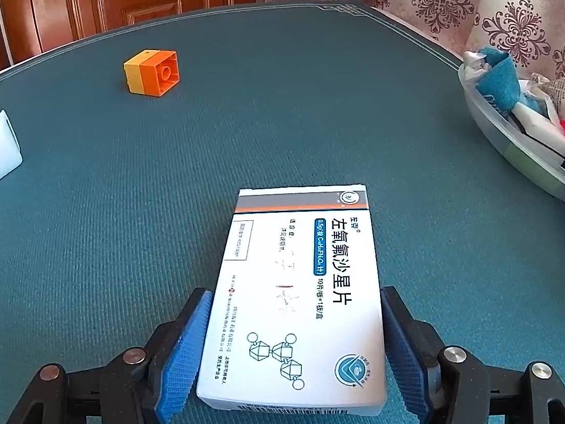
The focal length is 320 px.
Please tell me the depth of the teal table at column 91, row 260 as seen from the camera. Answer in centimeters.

14.2 cm

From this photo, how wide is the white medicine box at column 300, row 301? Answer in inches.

2.4 in

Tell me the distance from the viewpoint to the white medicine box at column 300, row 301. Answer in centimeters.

11.0 cm

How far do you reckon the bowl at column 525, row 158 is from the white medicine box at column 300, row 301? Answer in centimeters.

20.5 cm

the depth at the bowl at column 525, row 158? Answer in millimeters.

192 mm

